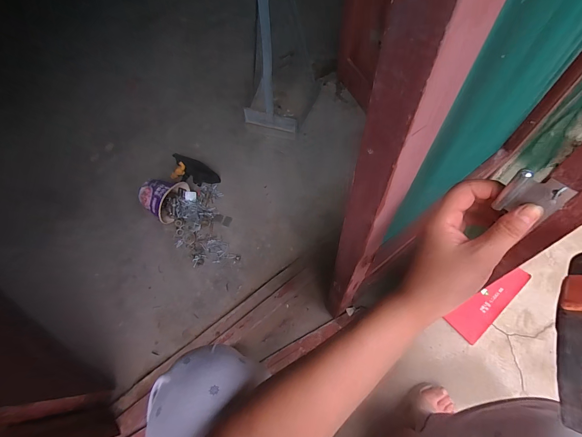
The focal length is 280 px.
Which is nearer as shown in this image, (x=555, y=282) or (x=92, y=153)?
(x=555, y=282)

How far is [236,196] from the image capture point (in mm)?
1003

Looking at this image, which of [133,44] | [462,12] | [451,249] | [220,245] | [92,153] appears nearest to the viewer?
[462,12]

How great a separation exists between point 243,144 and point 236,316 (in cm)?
66.4

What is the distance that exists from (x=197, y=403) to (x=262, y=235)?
0.64 m

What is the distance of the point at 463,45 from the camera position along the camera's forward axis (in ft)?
0.50

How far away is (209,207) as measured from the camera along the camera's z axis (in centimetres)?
96.9

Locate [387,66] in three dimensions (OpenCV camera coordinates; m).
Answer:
(0.060, -0.095, 0.172)

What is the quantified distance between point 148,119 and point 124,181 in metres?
0.30

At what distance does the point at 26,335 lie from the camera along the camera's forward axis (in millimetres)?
826

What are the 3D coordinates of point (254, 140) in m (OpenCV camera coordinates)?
(-0.145, -0.313, 1.112)

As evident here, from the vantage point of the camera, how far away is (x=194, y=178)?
1015 millimetres

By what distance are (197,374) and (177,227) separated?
0.70 m

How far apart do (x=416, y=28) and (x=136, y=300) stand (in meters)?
0.96

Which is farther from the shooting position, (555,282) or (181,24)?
(181,24)

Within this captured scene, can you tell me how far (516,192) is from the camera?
22.2cm

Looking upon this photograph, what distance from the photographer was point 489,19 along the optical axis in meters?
0.15

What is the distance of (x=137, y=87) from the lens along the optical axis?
126.7 centimetres

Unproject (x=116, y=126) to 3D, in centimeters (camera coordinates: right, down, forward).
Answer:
(-70.3, -37.0, 111.0)

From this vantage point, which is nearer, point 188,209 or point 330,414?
point 330,414

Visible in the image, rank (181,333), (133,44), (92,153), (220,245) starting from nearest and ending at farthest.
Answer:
(181,333) → (220,245) → (92,153) → (133,44)

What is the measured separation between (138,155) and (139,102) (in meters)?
0.30

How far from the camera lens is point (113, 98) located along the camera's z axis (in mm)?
1223
